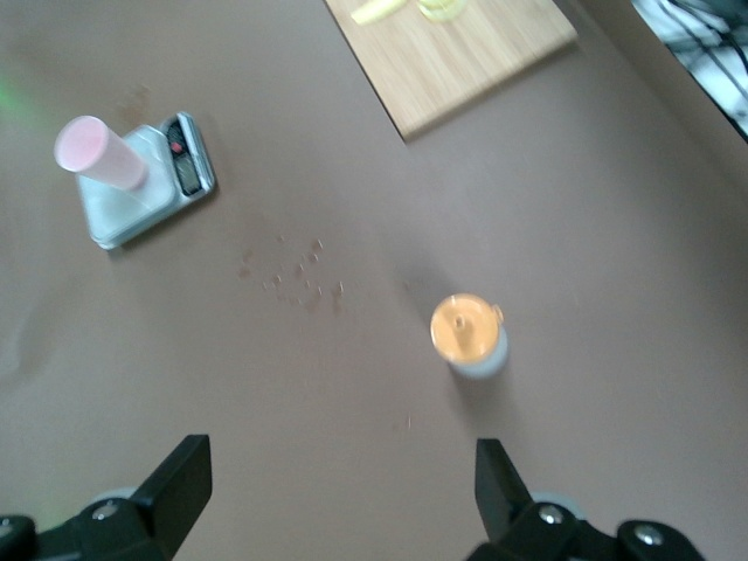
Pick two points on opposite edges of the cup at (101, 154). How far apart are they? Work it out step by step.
Real span ≈ 6.6 cm
Endpoints: (93, 179), (110, 131)
Apparent span = √((110 − 93)² + (179 − 131)²) = 51 px
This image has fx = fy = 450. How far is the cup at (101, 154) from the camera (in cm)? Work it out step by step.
Distance = focal length × real span / apparent span = 450 × 6.6 / 51 = 58.2 cm
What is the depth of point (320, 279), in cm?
57.5
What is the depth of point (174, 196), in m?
0.63
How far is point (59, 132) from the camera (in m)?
0.77
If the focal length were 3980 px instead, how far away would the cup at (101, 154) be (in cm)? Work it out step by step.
Distance = focal length × real span / apparent span = 3980 × 6.6 / 51 = 515.1 cm
